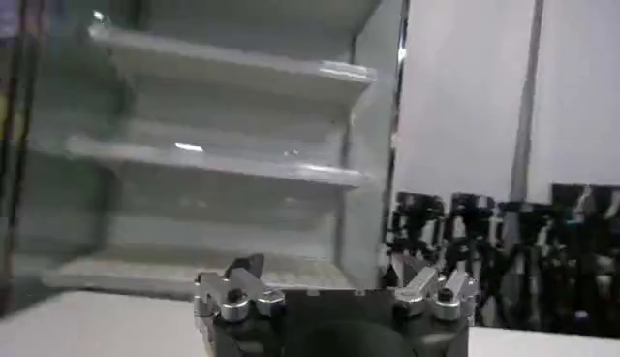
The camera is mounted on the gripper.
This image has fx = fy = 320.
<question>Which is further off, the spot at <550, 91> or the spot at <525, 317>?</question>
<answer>The spot at <550, 91></answer>
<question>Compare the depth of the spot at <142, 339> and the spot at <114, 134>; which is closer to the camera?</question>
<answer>The spot at <142, 339></answer>
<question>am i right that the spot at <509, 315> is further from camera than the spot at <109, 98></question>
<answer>Yes</answer>
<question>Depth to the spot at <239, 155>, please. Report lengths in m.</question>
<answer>1.35m</answer>
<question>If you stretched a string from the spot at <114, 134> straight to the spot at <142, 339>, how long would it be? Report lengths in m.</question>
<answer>1.01m</answer>
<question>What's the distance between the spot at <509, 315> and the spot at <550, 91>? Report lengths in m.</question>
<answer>1.34m</answer>
